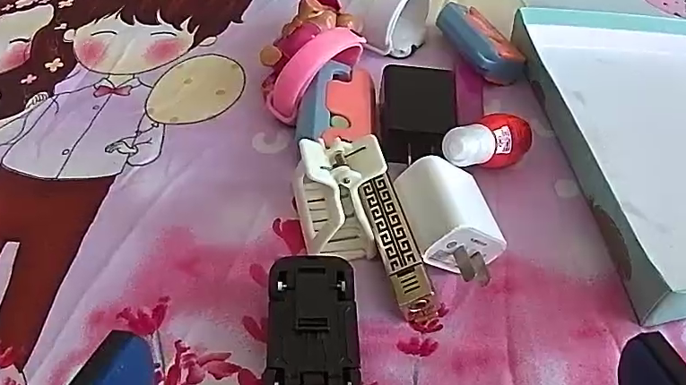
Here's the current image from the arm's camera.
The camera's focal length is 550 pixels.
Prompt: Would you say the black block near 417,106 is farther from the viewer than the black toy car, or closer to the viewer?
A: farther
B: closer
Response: A

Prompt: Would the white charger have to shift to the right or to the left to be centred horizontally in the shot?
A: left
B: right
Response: A

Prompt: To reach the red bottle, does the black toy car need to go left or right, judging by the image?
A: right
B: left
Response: A

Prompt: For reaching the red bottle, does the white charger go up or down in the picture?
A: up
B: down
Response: A

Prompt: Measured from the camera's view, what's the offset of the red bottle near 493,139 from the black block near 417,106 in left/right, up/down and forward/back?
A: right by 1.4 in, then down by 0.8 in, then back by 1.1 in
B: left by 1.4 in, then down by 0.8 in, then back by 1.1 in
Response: A

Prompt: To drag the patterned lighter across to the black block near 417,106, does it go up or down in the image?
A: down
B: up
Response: B

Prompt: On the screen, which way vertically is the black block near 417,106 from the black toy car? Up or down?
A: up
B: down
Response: A

